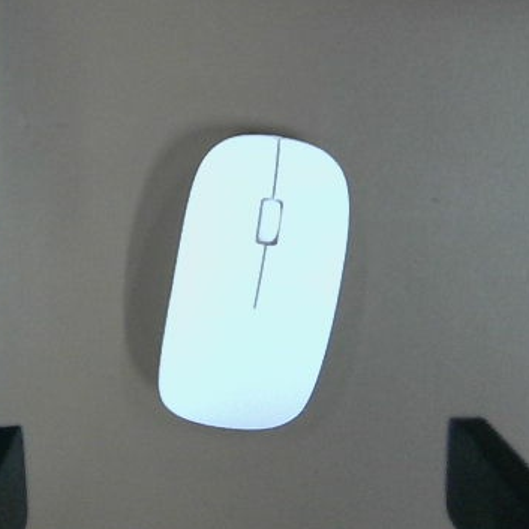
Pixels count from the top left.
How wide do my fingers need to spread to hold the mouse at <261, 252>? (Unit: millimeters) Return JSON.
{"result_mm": 58}
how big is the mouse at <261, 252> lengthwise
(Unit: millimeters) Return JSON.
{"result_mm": 111}
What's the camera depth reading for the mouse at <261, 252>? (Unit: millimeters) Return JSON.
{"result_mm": 236}
